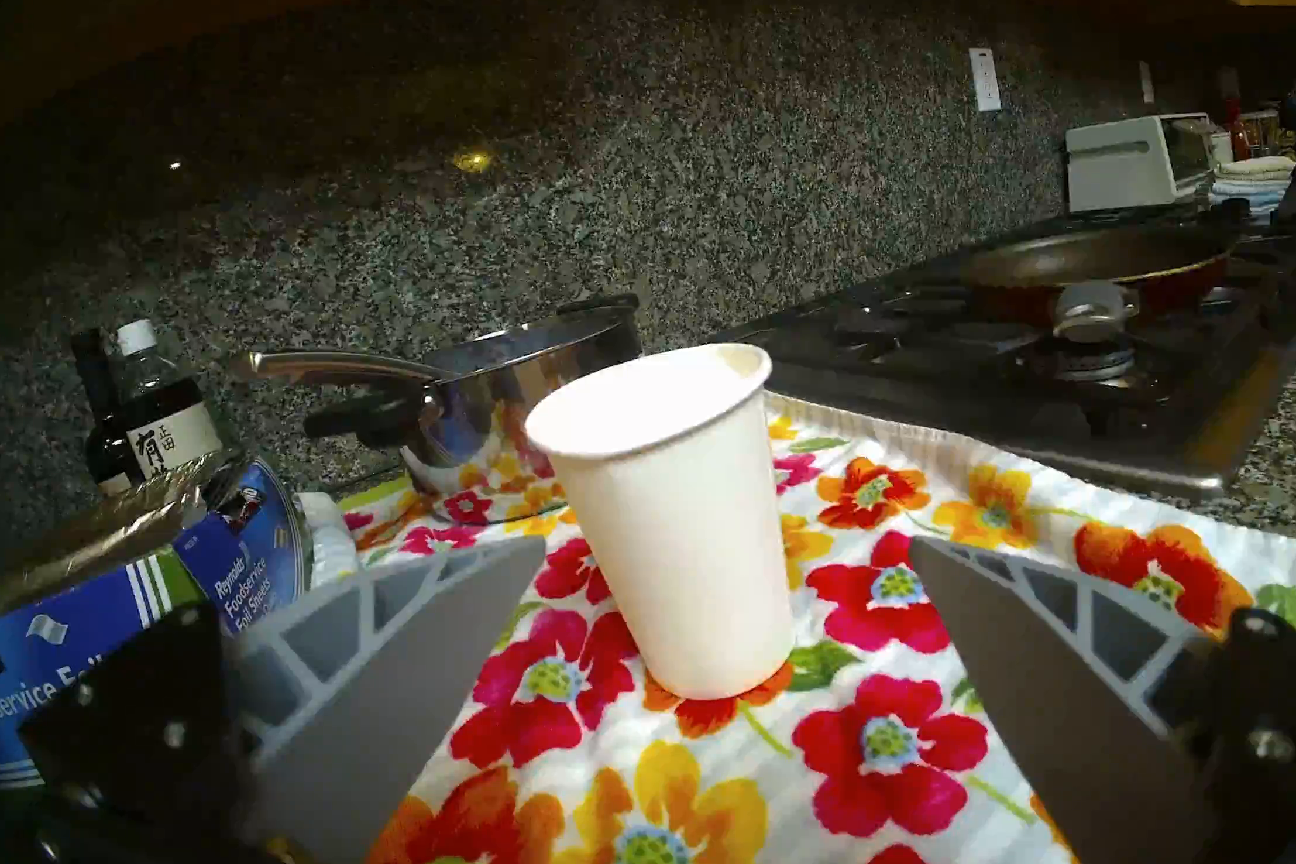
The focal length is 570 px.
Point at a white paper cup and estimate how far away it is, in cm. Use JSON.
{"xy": [655, 443], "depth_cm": 14.8}
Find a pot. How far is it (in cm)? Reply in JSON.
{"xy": [452, 410], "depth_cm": 33.3}
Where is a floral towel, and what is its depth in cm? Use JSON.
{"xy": [842, 813], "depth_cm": 13.9}
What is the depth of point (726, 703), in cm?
18.8
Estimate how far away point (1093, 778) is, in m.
0.060
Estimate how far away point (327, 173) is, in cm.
48.6
